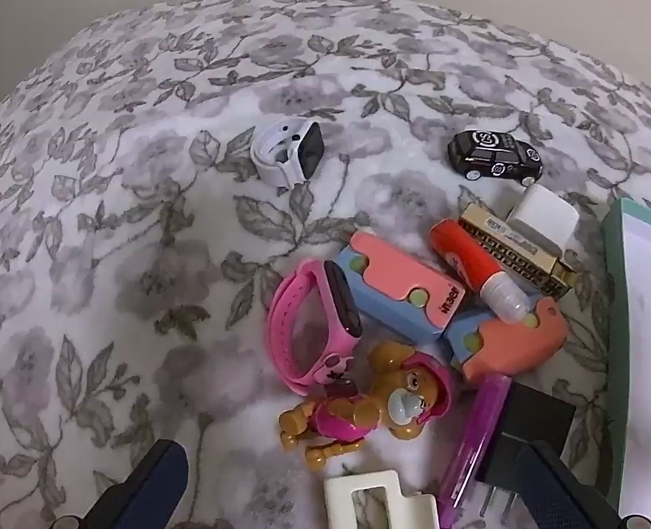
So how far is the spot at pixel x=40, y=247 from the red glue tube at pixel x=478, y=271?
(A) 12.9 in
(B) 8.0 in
A

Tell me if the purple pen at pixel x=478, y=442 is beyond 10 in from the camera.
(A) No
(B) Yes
A

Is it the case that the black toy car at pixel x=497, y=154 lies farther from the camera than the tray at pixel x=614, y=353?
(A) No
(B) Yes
B

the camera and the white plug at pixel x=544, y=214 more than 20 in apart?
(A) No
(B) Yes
A

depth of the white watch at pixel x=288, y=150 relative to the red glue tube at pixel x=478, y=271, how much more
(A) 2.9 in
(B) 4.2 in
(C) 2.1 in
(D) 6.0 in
C

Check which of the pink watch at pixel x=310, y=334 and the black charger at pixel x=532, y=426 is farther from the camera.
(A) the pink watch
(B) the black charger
A

